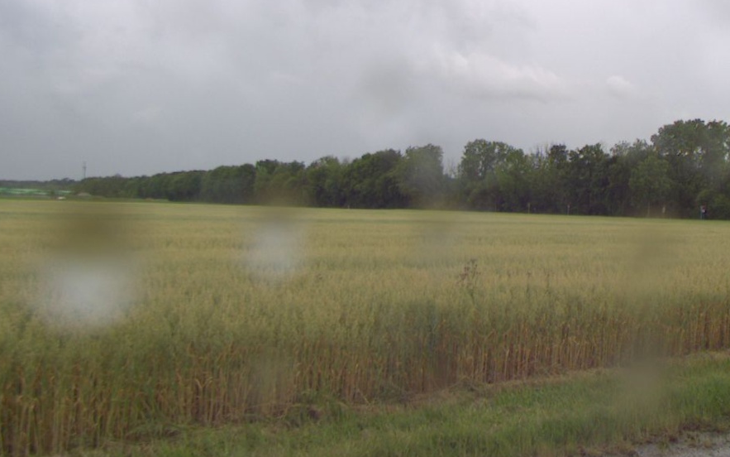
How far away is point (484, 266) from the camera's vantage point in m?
12.1

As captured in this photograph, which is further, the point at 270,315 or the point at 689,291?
the point at 689,291

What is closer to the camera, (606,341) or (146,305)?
(146,305)

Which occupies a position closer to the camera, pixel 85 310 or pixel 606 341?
pixel 85 310

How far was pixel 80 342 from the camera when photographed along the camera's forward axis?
22.0 ft

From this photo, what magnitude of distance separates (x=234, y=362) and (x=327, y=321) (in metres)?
0.96

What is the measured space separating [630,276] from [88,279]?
7.30 m

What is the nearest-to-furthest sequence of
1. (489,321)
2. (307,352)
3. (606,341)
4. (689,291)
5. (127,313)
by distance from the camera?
(127,313)
(307,352)
(489,321)
(606,341)
(689,291)

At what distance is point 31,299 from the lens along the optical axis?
7541 millimetres

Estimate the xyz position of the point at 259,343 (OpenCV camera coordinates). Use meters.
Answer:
(-0.92, 0.99, 7.54)

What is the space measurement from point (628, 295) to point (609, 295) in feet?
0.88

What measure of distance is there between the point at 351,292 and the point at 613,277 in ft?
13.8

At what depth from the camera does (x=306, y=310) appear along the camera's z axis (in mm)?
8060

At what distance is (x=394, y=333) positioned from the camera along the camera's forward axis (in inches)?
339

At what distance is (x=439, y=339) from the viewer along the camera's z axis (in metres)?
9.01

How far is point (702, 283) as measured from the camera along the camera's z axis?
1125 centimetres

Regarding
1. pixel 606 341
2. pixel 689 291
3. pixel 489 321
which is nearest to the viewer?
pixel 489 321

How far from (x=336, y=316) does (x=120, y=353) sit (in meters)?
2.17

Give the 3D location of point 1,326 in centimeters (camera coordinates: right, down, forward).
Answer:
(-270, 71, 661)

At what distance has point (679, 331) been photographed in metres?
10.6

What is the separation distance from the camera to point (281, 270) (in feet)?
38.4

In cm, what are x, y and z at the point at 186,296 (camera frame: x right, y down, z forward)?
(-176, 66, 857)

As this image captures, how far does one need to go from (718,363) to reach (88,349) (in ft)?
21.5
